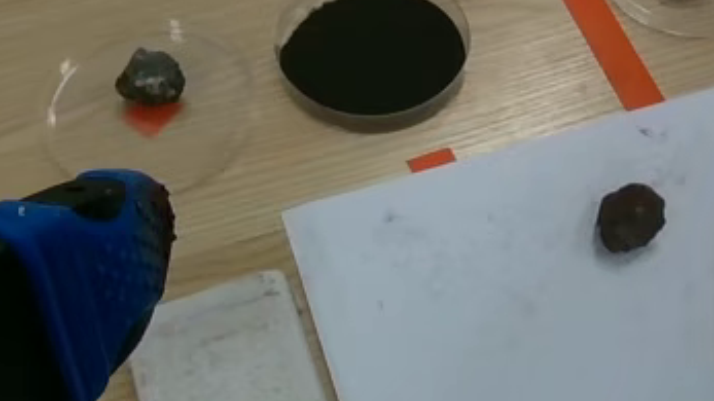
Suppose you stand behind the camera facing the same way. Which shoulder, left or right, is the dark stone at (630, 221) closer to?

Right

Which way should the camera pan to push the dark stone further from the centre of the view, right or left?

Left

